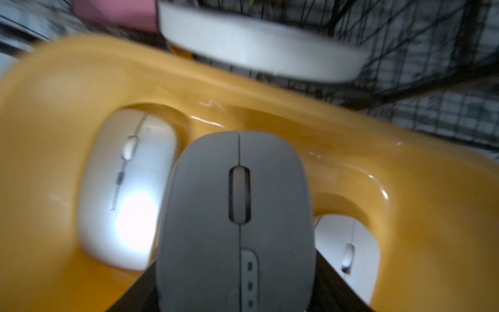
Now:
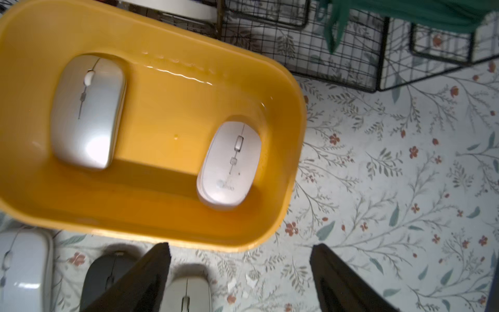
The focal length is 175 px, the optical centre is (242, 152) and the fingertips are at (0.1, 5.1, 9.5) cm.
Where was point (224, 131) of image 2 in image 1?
[325, 233]
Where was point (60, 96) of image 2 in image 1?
[92, 171]
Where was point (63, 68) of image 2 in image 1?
[97, 130]
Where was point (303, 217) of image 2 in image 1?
out of view
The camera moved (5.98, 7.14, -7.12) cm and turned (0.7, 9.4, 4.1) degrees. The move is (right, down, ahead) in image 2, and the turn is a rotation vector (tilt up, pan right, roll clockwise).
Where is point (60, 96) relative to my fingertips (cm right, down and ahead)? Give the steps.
Match in image 1: (92, 171)
Lens distortion: small
With the camera's turn undone = (92, 171) rotated by (-0.7, -9.4, -4.1) degrees = (35, 191)
Disparity in y = 191 - 96 = 95 px
Pixels from centre = 191 - 152 = 39 px
Depth = (focal length * move down - pixels from centre * move ahead) / disparity = (175 * 7.14 - 39 * (-7.12)) / 95 = (1249.5 - (-277.68)) / 95 = 1527.18 / 95 = 16.1 cm
Right of the camera ≈ -16.7 cm
Down from the camera ≈ -4.9 cm
Offset = (right, down, depth) - fingertips = (-16.7, -4.9, 16.1) - (0.1, 5.1, 9.5) = (-16.8, -10.0, 6.6) cm
Between the fingers? no
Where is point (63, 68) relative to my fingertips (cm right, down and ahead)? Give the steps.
Match in image 1: (97, 130)
Lens distortion: small
With the camera's turn undone = (97, 130) rotated by (-0.7, -9.4, -4.1) degrees = (39, 142)
Disparity in y = 142 - 68 = 74 px
Pixels from centre = 142 - 152 = -10 px
Depth = (focal length * move down - pixels from centre * move ahead) / disparity = (175 * 7.14 - (-10) * (-7.12)) / 74 = (1249.5 - 71.2) / 74 = 1178.3 / 74 = 15.9 cm
Right of the camera ≈ -16.4 cm
Down from the camera ≈ -7.1 cm
Offset = (right, down, depth) - fingertips = (-16.4, -7.1, 15.9) - (0.1, 5.1, 9.5) = (-16.5, -12.2, 6.4) cm
Between the fingers? no
